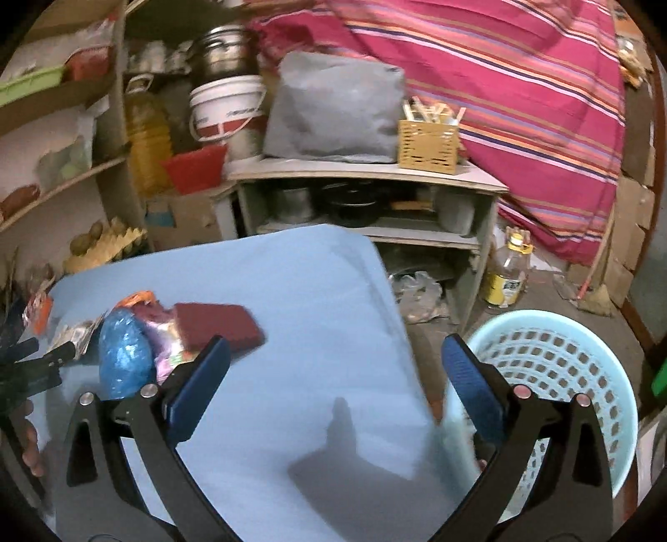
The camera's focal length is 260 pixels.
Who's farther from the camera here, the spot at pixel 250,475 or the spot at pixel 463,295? spot at pixel 463,295
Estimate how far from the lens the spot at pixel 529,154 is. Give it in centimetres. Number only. 73.0
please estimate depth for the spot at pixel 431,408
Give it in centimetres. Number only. 18.1
